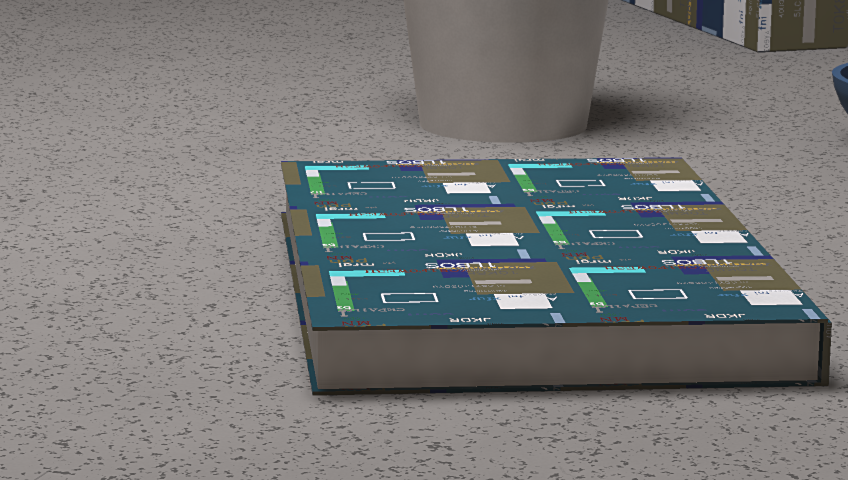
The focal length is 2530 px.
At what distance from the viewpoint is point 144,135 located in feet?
3.058

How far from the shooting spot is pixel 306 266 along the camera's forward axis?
26.85 inches

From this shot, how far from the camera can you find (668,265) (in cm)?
68.7

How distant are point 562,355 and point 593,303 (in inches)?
0.81

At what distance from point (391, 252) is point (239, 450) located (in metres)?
0.123

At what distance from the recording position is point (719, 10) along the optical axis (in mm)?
1152

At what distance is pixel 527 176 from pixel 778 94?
0.853 feet

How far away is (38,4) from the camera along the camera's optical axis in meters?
1.229

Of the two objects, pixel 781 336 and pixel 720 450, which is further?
pixel 781 336

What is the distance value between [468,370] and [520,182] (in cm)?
15.9

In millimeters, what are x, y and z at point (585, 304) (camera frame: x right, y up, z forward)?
(41, -16, 648)

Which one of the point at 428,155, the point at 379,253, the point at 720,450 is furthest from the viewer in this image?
the point at 428,155

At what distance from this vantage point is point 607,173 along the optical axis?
2.616ft

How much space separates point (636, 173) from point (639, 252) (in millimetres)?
100

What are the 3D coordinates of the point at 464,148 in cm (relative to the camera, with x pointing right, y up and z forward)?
(1.5, 3.3, 91.6)

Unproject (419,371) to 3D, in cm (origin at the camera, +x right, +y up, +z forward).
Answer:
(-0.1, -3.3, 63.3)

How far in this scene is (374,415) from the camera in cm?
61.5

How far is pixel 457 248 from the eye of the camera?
703 millimetres

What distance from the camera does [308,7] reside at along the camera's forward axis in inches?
48.38

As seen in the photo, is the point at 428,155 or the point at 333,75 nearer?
the point at 428,155

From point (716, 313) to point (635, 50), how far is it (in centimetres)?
49.1

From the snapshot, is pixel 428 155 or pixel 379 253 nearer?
pixel 379 253

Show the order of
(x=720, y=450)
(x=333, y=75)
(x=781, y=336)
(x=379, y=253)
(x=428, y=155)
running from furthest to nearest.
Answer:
(x=333, y=75)
(x=428, y=155)
(x=379, y=253)
(x=781, y=336)
(x=720, y=450)
